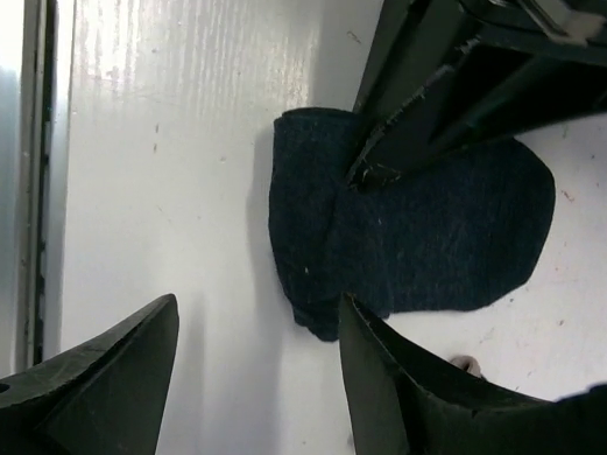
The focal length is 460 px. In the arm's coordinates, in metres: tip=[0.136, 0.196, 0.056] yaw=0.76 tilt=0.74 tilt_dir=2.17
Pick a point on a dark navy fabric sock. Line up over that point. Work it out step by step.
Dark navy fabric sock: pixel (451, 237)
Going straight down, the gripper lands at: (245, 276)
Offset right in the image ≈ 0.089 m
Offset up in the image ≈ 0.016 m
Image right, in the arm's axes = (cos(yaw), sin(yaw)) = (cos(0.76), sin(0.76)) = (0.725, 0.689)
Image up, in the arm's axes = (-sin(yaw), cos(yaw)) = (-0.689, 0.725)
Move = offset right × image right + offset up × image up = 0.089 × (0.725, 0.689) + 0.016 × (-0.689, 0.725) = (0.054, 0.073) m
New position = tip + move = (0.136, 0.196) + (0.054, 0.073) = (0.190, 0.269) m
Distance to move = √(0.054² + 0.073²) = 0.091 m
Already lined up (within 0.02 m)? 0.091 ≥ 0.02, so no
